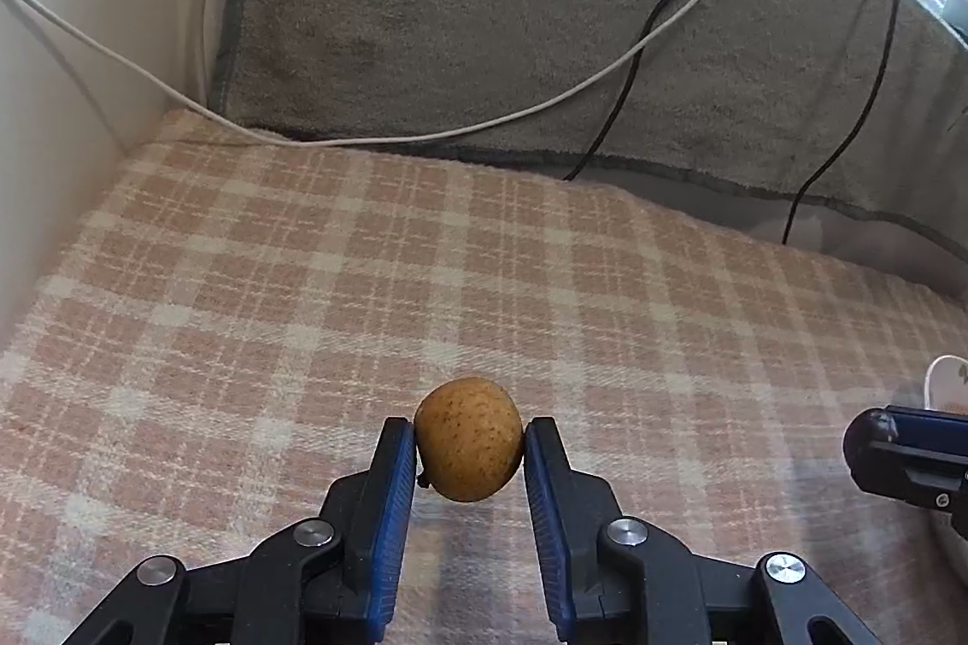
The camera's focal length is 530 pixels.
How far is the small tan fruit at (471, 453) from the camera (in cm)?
12.5
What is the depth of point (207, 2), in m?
0.216
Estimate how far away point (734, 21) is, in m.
0.228
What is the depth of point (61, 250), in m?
0.166
